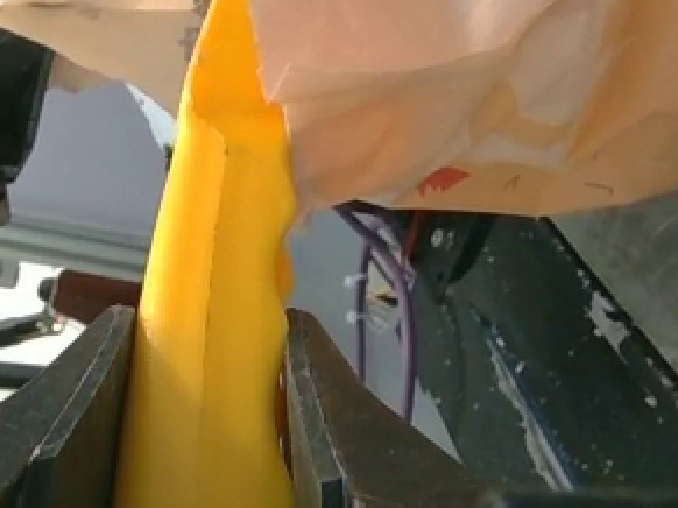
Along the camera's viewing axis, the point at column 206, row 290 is 13.3 centimeters out.
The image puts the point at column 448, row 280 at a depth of 50.7 centimeters.
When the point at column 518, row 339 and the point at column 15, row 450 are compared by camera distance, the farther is the point at column 518, row 339.
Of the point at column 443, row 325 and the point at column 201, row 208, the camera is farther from the point at column 443, row 325.
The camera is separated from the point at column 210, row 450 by 11.5 centimeters.
